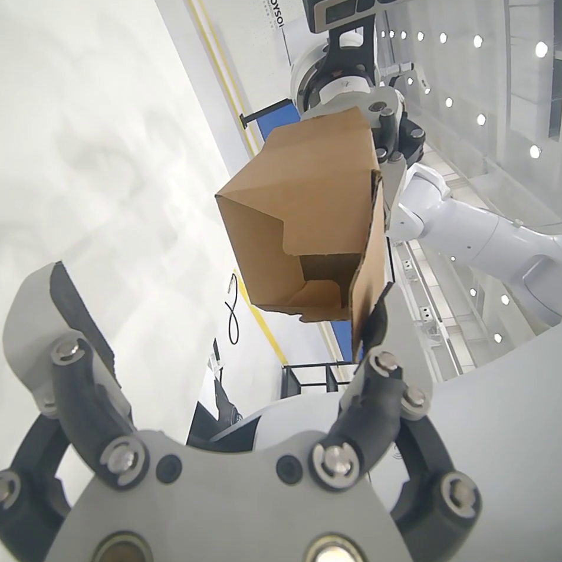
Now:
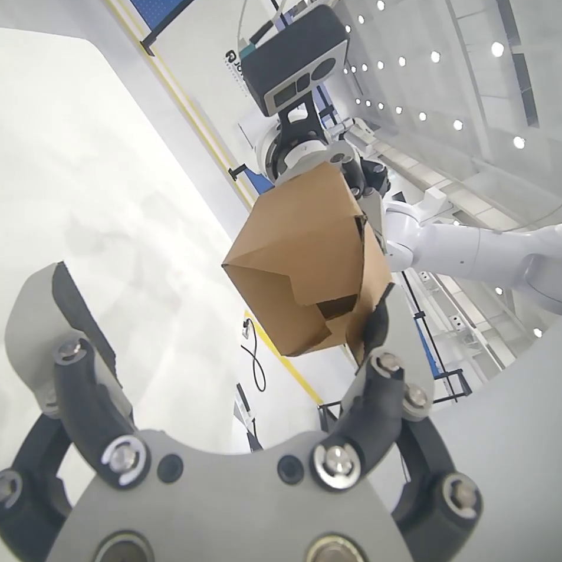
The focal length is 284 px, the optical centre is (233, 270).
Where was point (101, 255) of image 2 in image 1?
[93, 168]
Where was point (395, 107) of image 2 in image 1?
[424, 85]
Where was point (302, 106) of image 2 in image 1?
[359, 30]
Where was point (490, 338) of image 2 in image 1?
[452, 334]
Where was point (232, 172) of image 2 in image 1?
[243, 118]
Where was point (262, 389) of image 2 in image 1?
[234, 342]
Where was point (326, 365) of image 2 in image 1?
[297, 326]
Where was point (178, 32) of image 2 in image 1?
out of view
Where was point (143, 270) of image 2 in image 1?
[137, 196]
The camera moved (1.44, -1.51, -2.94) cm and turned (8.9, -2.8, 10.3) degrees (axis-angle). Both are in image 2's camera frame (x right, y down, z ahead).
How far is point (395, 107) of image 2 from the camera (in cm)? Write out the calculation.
Same point in image 1: (424, 85)
Lens distortion: too large to triangulate
Depth by eye ≈ 570.0 cm
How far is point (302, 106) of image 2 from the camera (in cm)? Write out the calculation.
Same point in image 1: (359, 30)
Lens distortion: too large to triangulate
Depth by eye ≈ 26.1 cm
